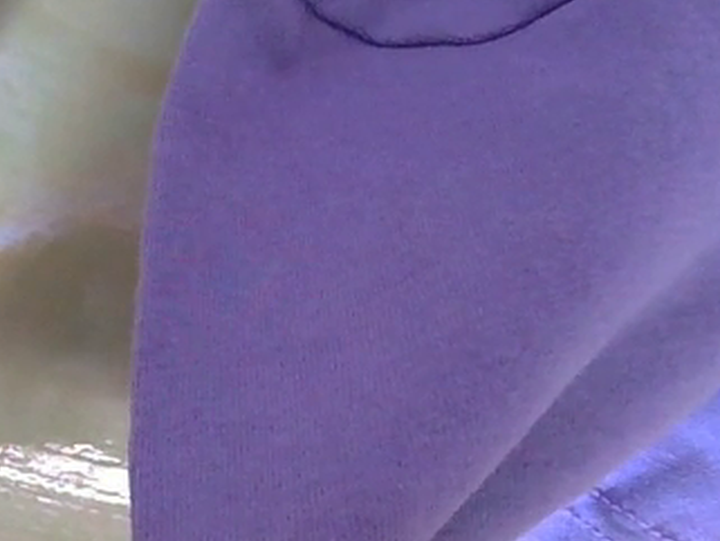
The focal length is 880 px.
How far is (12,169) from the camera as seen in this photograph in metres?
0.14

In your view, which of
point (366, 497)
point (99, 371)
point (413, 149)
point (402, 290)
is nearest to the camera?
point (366, 497)

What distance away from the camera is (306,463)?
87 mm

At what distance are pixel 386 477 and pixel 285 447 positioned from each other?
0.01 metres

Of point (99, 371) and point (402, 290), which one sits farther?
point (99, 371)

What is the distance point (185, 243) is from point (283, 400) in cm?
3.0

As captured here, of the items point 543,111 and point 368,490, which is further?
point 543,111

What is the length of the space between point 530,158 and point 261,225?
0.129ft

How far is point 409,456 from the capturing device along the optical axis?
9.1cm

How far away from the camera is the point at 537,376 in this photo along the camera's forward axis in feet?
0.36

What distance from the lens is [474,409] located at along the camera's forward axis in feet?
0.33

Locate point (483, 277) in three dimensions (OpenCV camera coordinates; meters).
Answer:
(0.015, 0.001, 0.113)

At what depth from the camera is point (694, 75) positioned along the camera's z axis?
0.452 ft

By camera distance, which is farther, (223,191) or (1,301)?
(1,301)

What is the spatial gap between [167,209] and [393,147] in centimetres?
3.4

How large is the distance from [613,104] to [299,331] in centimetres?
6.1

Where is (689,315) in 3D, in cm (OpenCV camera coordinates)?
(4.9, 0.7, 13.9)

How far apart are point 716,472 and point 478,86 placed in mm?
86

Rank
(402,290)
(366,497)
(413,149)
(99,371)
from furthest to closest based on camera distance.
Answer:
(99,371)
(413,149)
(402,290)
(366,497)

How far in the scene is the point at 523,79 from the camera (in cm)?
14.0

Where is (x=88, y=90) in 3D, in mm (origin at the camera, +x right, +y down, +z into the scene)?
(-45, -30, 147)

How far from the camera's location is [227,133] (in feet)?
0.42

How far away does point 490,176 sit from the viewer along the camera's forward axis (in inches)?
4.98
